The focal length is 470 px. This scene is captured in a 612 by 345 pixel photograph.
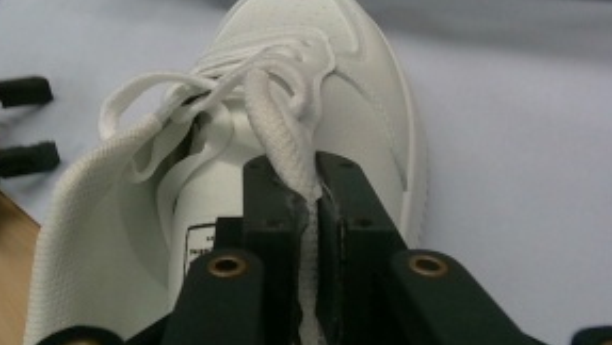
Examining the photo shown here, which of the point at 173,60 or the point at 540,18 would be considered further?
the point at 173,60

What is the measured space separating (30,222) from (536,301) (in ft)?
1.08

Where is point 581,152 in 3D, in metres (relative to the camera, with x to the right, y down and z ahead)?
(0.114, -0.009, 0.207)

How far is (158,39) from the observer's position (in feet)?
1.16

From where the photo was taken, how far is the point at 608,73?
218mm

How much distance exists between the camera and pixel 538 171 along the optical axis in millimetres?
209

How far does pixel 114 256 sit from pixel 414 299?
0.279 ft

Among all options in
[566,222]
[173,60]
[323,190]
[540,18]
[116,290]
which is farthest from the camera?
[173,60]

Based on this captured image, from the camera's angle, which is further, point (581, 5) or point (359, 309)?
point (581, 5)

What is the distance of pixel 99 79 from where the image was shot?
35.9 centimetres

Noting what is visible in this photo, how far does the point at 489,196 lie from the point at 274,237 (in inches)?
6.19

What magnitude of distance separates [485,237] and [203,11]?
0.26m

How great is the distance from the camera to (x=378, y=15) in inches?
11.11

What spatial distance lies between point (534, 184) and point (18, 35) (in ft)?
1.59

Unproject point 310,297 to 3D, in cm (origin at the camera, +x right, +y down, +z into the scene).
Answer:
(0.1, 2.4, 9.1)

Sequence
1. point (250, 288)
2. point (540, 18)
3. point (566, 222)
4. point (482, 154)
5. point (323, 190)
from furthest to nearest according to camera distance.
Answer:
point (540, 18) → point (482, 154) → point (566, 222) → point (323, 190) → point (250, 288)

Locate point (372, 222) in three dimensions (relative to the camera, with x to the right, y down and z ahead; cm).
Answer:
(1.1, 0.9, 8.1)

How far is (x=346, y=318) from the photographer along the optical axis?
80 mm

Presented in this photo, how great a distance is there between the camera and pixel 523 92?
8.96 inches

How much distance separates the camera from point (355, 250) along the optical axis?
79mm

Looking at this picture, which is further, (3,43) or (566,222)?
(3,43)

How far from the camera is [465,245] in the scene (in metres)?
0.20

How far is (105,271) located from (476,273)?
0.15m
